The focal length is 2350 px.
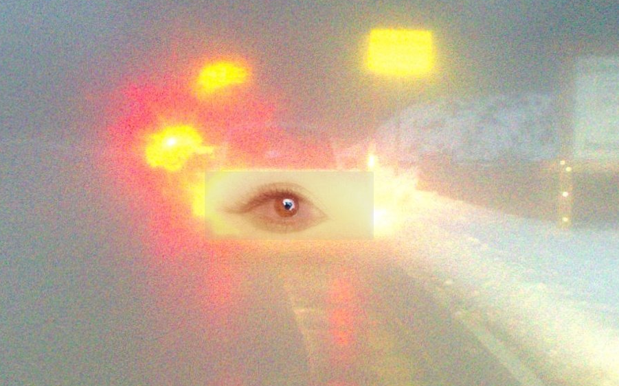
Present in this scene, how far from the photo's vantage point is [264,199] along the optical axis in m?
24.0

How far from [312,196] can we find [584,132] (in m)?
5.43

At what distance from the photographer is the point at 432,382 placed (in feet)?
114

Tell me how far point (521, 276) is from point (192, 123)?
1865 centimetres

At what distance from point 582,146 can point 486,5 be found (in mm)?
6571

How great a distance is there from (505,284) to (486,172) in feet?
47.8

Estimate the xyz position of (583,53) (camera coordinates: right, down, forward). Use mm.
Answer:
(3294, -1661, 28227)

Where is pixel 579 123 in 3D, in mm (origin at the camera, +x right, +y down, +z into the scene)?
(3231, -830, 28105)

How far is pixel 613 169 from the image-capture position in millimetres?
28222

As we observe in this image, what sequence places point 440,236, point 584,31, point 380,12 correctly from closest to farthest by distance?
point 440,236 → point 584,31 → point 380,12

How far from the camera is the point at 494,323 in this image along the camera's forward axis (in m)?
17.4

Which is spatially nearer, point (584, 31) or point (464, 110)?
point (584, 31)

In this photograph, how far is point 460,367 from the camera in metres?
34.8

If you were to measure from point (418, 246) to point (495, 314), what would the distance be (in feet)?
27.8

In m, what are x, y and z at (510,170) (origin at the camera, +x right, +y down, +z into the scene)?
(2.93, -0.32, 34.34)

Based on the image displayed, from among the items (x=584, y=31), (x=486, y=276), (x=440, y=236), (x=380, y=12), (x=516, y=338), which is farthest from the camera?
(x=380, y=12)

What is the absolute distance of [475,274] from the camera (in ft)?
69.5

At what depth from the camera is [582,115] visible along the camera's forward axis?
28.2 m

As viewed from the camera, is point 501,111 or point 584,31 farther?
point 501,111

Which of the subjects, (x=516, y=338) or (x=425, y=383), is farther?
(x=425, y=383)

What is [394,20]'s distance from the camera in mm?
34484

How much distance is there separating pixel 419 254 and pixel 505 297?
21.2 ft

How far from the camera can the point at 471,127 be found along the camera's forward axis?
113 ft
